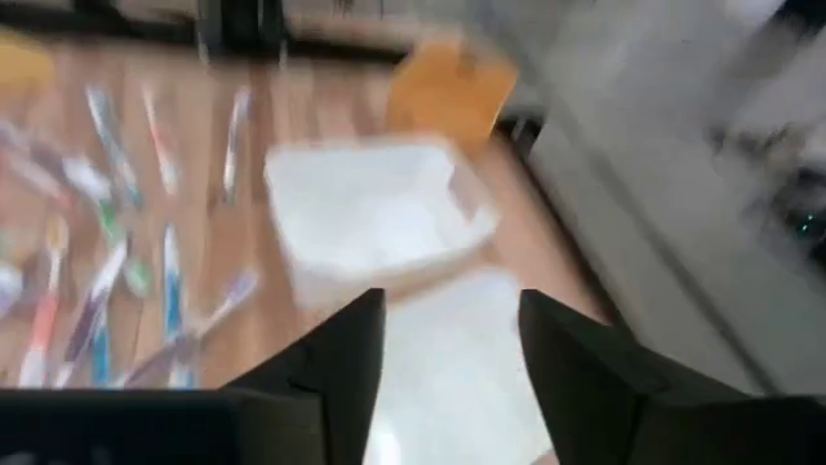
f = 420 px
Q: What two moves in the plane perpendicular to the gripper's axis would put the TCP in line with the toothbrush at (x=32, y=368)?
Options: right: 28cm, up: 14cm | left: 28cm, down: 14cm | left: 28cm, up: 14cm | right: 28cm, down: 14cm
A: left: 28cm, down: 14cm
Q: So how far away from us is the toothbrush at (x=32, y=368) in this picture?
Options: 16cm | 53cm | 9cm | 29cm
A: 29cm
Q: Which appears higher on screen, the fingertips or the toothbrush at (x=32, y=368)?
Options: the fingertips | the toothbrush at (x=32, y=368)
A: the fingertips
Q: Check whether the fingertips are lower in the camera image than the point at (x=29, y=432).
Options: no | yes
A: no
